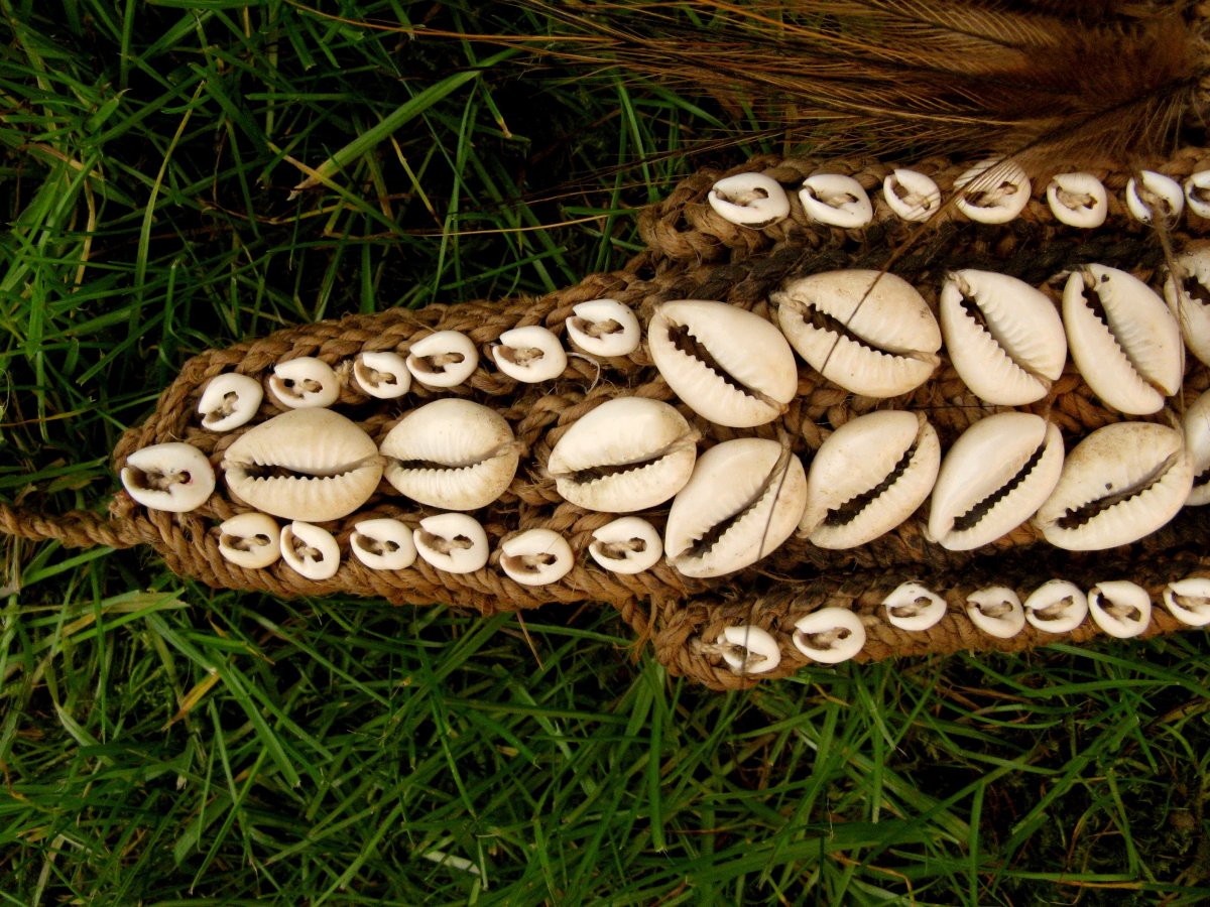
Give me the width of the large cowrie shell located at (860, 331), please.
1.8 centimeters

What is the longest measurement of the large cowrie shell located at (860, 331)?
2.7 centimeters

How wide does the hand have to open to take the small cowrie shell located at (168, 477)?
1.1 centimeters

